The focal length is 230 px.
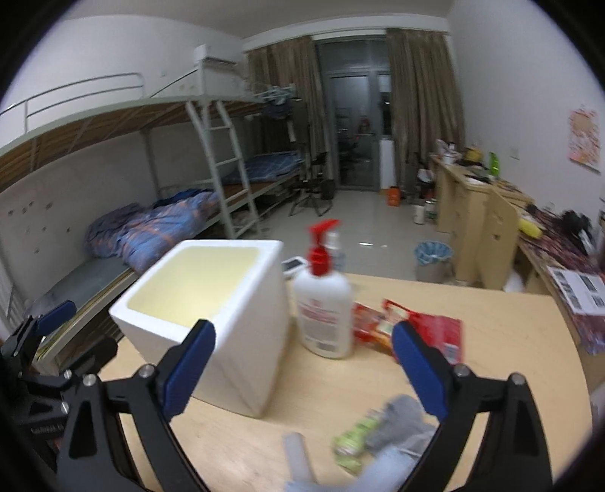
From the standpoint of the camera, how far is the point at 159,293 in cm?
26.9

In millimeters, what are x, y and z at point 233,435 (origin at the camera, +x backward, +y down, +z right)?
(-217, 221, -87)

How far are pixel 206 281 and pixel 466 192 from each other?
5.148 ft

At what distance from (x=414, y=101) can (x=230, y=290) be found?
3.444 meters

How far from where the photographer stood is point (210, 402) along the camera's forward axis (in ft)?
0.814

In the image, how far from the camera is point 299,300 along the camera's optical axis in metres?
0.279

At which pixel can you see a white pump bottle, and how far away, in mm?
(323, 310), 264 mm

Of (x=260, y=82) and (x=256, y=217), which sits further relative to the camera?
(x=260, y=82)

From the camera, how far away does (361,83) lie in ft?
8.842

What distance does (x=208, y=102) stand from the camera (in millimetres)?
1463

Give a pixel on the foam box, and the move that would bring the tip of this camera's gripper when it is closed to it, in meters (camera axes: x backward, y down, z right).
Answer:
[242, 341], offset (-0.067, 0.039, -0.056)

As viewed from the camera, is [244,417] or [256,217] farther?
[256,217]

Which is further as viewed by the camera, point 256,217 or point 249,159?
point 249,159

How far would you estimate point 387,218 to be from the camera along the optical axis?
256.5 cm

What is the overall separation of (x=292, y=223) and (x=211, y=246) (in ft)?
7.838

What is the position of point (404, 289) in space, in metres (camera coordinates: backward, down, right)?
(-0.423, 0.062, 0.199)

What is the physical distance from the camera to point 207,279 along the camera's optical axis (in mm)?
340

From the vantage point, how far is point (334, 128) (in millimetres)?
3206

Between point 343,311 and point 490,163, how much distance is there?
92.33 inches
